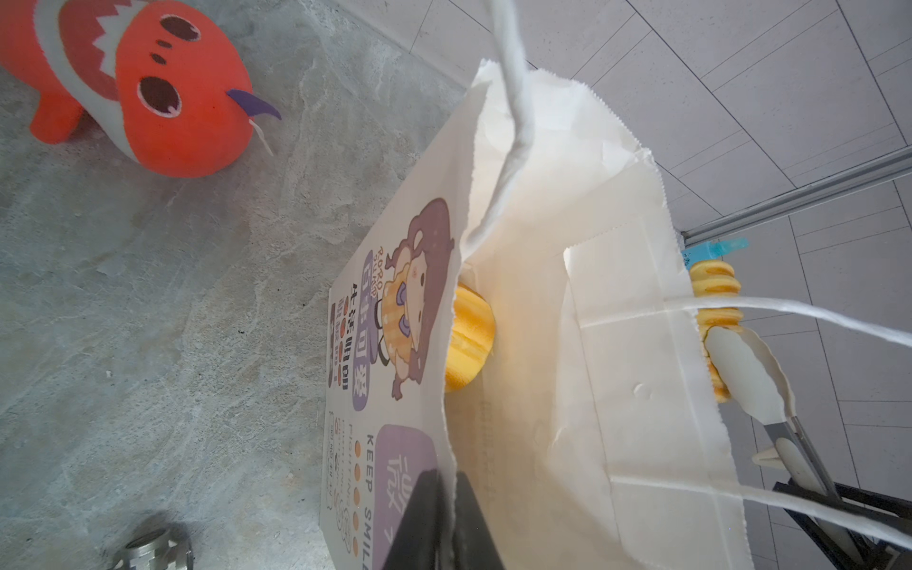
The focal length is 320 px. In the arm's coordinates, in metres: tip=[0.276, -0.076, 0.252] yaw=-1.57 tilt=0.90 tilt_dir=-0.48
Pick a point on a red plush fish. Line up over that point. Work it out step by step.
Red plush fish: pixel (140, 62)
Going straight down, the gripper lands at: (397, 467)
Offset right in the picture ≈ -0.145 m
Offset up in the picture ≈ 0.230 m
Picture right, in the arm's axes = (cos(yaw), sin(yaw)) = (cos(-1.57), sin(-1.57)) = (0.001, -1.000)
Picture up, in the arm's axes = (-sin(yaw), cos(yaw)) = (1.000, 0.001)
Move = offset right × picture right + offset up × picture up = -0.145 × (0.001, -1.000) + 0.230 × (1.000, 0.001) = (0.230, 0.145) m
New position = tip + move = (0.276, -0.076) + (0.230, 0.145) = (0.506, 0.069) m
Distance to move = √(0.230² + 0.145²) = 0.272 m
Lined up to begin with (within 0.02 m)? 0.272 ≥ 0.02, so no
